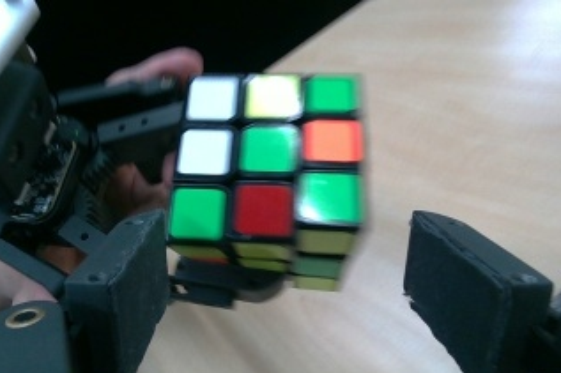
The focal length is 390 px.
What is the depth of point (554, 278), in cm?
20.4
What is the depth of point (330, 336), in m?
0.23
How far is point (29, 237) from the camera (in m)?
0.15
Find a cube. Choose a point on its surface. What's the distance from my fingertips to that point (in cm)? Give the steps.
Where the fingertips would meet: pixel (286, 234), depth: about 11.2 cm
Cube: pixel (268, 193), depth: about 11.0 cm
Ahead = object depth - fingertip depth = 11.0 - 11.2 = -0.2 cm
Right of the fingertips: about -0.5 cm
Down from the fingertips: about -1.2 cm
Straight-line distance = sqrt(ahead^2 + right^2 + down^2) = sqrt((-0.2)^2 + (-0.5)^2 + (-1.2)^2) = 1.3 cm
